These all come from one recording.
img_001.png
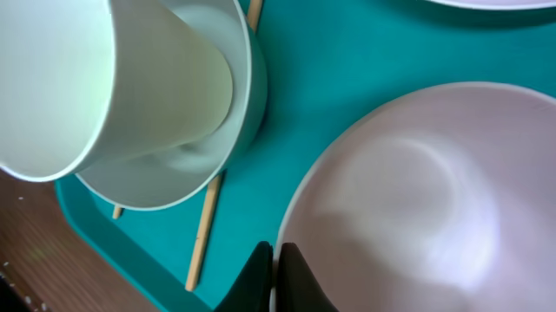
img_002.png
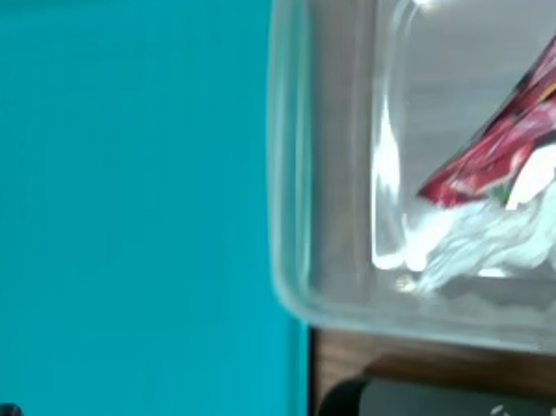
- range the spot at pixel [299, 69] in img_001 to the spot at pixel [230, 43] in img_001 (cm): 4.3
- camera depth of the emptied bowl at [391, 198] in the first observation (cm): 12.7
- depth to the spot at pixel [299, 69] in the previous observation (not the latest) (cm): 15.5
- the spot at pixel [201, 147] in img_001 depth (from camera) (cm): 17.2
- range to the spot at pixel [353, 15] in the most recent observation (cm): 32.0
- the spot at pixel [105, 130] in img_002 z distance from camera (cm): 38.7
